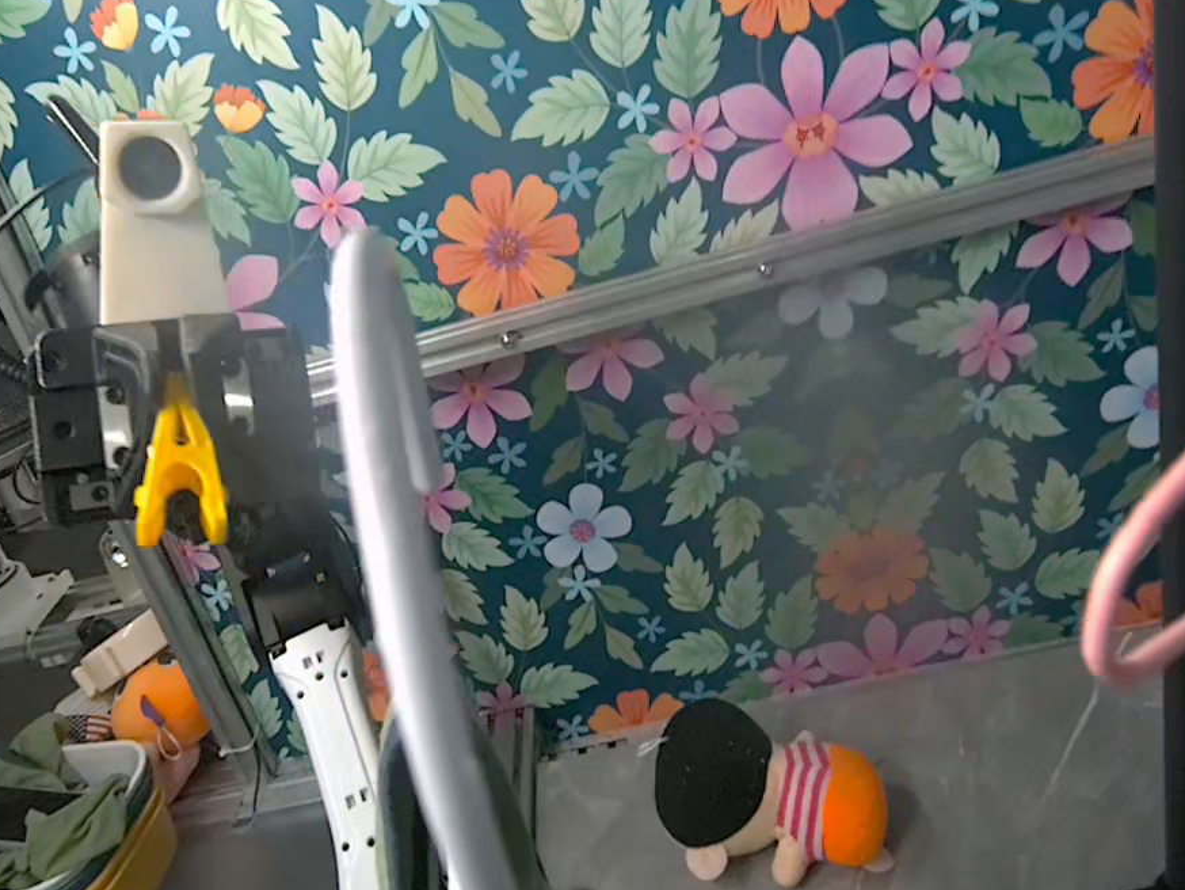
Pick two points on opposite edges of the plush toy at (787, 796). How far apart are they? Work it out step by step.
True size ≈ 16.9 cm
Edge pixels: (655, 785), (886, 805)
Size in the image = √((886 − 655)² + (805 − 785)²) = 232 px
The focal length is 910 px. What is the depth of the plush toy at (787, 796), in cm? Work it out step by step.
Distance = focal length × true size / size in the image = 910 × 16.9 / 232 = 66.3 cm
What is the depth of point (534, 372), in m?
0.806
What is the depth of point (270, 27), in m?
0.699
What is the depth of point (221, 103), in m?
0.721
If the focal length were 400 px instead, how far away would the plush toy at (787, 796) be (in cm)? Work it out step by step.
Distance = focal length × true size / size in the image = 400 × 16.9 / 232 = 29.1 cm
